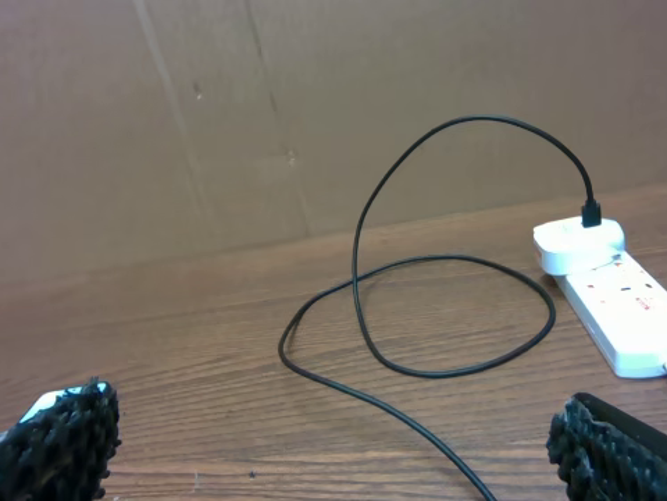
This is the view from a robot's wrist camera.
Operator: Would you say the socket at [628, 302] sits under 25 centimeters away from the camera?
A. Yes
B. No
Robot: B. No
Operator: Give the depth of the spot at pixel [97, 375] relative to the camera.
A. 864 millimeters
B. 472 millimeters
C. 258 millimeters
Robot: B. 472 millimeters
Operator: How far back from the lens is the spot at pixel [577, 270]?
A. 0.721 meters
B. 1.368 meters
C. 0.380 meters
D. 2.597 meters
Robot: C. 0.380 meters
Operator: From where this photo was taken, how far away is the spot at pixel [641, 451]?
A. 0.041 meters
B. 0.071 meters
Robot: B. 0.071 meters
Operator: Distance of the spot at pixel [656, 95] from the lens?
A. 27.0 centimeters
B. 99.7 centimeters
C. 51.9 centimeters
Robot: C. 51.9 centimeters
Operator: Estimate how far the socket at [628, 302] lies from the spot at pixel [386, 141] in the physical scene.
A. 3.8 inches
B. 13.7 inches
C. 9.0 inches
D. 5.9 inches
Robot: B. 13.7 inches
